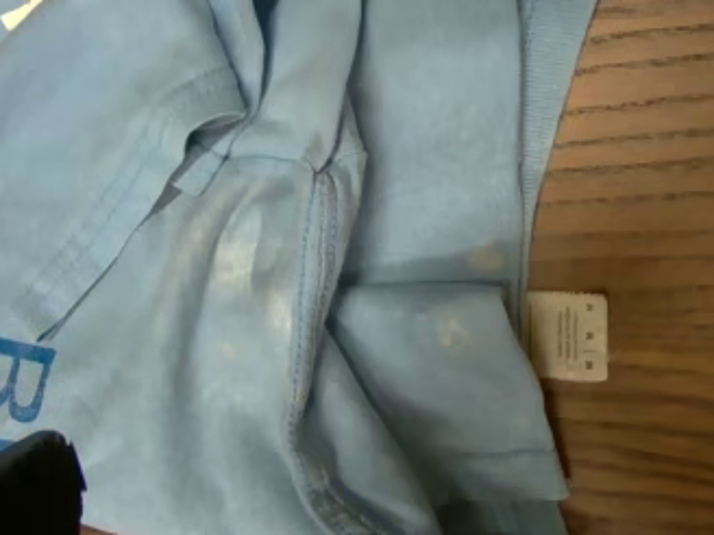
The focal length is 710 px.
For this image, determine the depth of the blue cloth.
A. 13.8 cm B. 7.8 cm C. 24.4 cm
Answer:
C
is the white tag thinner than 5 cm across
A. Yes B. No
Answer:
A
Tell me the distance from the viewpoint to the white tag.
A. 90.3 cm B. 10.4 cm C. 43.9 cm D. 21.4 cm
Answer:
D
